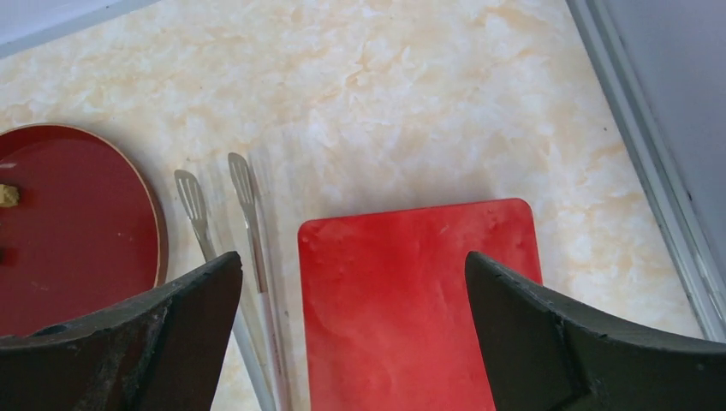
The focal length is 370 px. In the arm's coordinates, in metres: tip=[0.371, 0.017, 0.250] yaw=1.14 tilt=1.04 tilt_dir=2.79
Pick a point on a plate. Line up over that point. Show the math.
Plate: at (84, 252)
Spot straight below the gripper: (382, 265)
Offset right in the image ≈ -0.345 m
Offset up in the image ≈ 0.014 m
Image right, in the arm's axes = (cos(yaw), sin(yaw)) = (cos(1.14), sin(1.14)) = (0.418, 0.909)
Image up, in the arm's axes = (-sin(yaw), cos(yaw)) = (-0.909, 0.418)
Move = offset right × image right + offset up × image up = -0.345 × (0.418, 0.909) + 0.014 × (-0.909, 0.418) = (-0.157, -0.308) m
Target = tip + move = (0.371, 0.017) + (-0.157, -0.308) = (0.214, -0.291) m
Distance to move = √((-0.157)² + (-0.308)²) = 0.346 m
Lined up before the move (within 0.02 m)? 0.346 ≥ 0.02, so no
